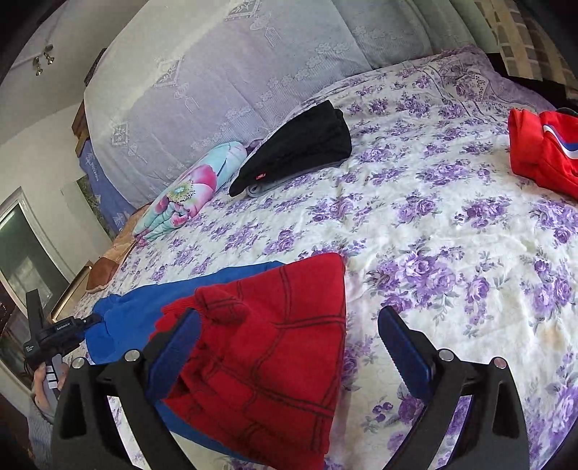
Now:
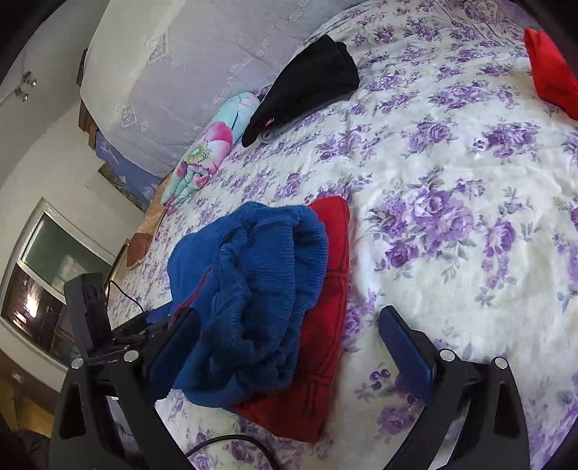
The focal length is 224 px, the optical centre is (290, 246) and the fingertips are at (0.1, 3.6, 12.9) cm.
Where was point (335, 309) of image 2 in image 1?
[336, 350]
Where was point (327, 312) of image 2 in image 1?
[328, 352]
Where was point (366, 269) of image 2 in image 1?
[364, 320]
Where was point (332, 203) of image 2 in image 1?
[331, 258]
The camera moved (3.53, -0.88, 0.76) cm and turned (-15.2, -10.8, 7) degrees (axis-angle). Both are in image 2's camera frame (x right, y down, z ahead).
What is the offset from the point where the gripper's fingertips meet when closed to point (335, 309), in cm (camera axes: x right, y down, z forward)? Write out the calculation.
Same point in image 1: (336, 350)
Lens distortion: too large to triangulate
Estimated depth ≈ 11.3 cm
Right of the camera ≈ 2.4 cm
Down from the camera ≈ 3.3 cm
Offset = (right, down, depth) − fingertips = (2.4, 3.3, 11.3) − (0.1, 3.6, 12.9) = (2.3, -0.3, -1.6) cm
Between the fingers? maybe
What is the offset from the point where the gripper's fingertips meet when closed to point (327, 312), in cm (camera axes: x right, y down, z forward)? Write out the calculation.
Same point in image 1: (328, 352)
Lens distortion: too large to triangulate
Estimated depth ≈ 11.3 cm
Right of the camera ≈ 1.9 cm
Down from the camera ≈ 3.5 cm
Offset = (right, down, depth) − fingertips = (1.9, 3.5, 11.3) − (0.1, 3.6, 12.9) = (1.8, -0.1, -1.6) cm
Between the fingers? yes
